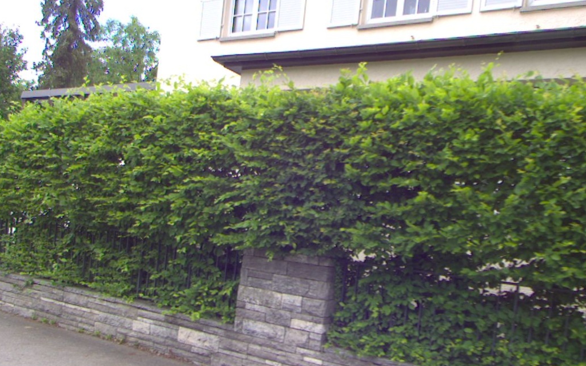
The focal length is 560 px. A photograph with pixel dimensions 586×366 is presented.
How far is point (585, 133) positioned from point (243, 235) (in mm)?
3340

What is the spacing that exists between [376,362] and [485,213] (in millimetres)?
1606

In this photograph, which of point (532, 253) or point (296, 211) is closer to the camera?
point (532, 253)

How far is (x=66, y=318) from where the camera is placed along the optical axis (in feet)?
23.2

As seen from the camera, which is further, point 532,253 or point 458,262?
point 458,262

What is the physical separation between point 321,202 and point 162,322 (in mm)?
2428

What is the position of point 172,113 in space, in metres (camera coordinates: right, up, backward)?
(-1.28, 0.70, -6.15)

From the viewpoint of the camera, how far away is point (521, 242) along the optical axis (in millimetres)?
4101

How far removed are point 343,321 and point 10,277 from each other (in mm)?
5099

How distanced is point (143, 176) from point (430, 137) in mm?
3465

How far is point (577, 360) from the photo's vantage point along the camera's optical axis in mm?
4268

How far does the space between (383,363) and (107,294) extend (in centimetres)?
365

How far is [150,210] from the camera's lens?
627cm

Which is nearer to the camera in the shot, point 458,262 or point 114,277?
point 458,262

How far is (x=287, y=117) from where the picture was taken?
540cm

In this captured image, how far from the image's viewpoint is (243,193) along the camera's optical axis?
5.59m

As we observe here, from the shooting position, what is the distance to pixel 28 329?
681 cm

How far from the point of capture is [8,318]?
24.3ft

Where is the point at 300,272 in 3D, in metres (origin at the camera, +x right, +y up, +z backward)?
(0.07, -0.83, -5.39)

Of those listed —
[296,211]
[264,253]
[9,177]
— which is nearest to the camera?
[296,211]

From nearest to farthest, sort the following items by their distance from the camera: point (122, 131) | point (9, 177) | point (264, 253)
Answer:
1. point (264, 253)
2. point (122, 131)
3. point (9, 177)

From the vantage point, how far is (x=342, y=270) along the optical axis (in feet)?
17.5

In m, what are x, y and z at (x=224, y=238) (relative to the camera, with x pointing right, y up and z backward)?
(-0.70, -0.55, -5.68)
